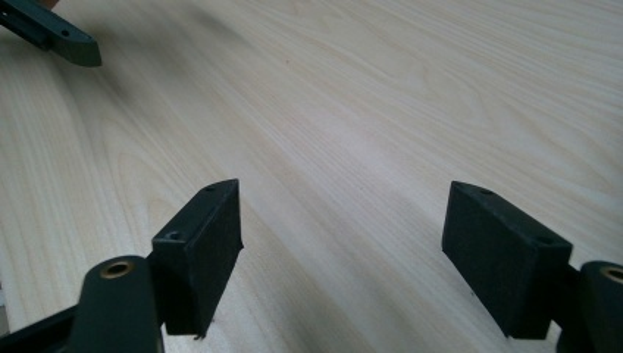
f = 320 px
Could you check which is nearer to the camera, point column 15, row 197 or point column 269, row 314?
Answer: Point column 269, row 314
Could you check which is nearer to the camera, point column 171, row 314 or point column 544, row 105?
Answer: Point column 171, row 314
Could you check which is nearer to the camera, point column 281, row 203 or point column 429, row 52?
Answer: Point column 281, row 203
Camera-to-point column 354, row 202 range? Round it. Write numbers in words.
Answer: Six inches
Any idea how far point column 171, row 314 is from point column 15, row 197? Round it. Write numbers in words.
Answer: Six inches
